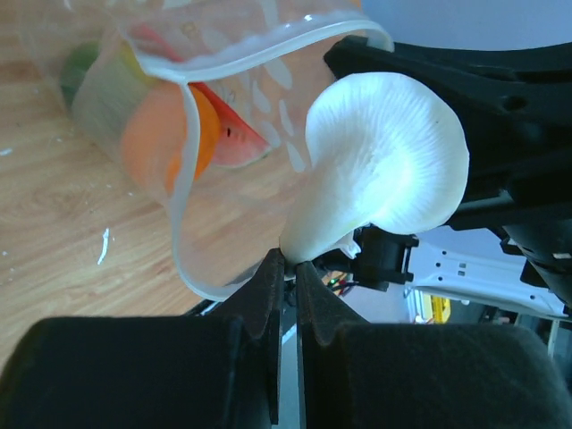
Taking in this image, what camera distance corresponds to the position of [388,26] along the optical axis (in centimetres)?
64.9

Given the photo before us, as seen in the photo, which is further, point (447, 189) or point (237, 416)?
point (447, 189)

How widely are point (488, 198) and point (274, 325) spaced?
0.401 feet

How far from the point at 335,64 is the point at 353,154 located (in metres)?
0.061

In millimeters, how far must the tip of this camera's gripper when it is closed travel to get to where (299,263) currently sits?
19

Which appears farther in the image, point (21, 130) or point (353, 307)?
point (353, 307)

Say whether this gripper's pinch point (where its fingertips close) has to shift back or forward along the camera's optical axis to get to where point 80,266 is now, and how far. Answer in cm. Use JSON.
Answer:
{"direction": "forward", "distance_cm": 16.1}

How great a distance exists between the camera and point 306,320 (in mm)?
79

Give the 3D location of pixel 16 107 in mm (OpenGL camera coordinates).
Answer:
(-214, 86, -268)

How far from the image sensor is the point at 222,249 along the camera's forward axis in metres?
0.428

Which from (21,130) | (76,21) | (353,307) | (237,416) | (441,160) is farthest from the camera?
(353,307)

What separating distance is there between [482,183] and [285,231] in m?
0.091

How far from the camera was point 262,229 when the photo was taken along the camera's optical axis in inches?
18.70

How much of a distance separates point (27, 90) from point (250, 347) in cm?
32.8

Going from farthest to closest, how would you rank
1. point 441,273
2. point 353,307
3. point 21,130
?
point 353,307 → point 441,273 → point 21,130

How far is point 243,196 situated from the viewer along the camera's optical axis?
0.446 meters

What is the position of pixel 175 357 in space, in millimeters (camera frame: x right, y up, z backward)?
(-11, -13, -32)

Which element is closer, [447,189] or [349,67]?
[447,189]

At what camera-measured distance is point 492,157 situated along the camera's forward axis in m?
0.149

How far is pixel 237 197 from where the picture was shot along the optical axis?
438mm

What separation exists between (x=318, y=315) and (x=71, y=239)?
297mm

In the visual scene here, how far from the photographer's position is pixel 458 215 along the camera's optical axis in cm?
16.8

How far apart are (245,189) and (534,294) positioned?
15.02 inches

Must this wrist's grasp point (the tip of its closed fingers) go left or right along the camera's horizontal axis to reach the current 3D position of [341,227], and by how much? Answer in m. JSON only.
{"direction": "right", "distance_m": 0.019}

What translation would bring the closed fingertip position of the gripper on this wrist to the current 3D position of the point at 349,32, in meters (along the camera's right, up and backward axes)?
(0.027, 0.103, -0.008)

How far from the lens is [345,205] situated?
0.121 m

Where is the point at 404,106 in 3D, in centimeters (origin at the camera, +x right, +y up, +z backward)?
(3.9, 3.8, -12.0)
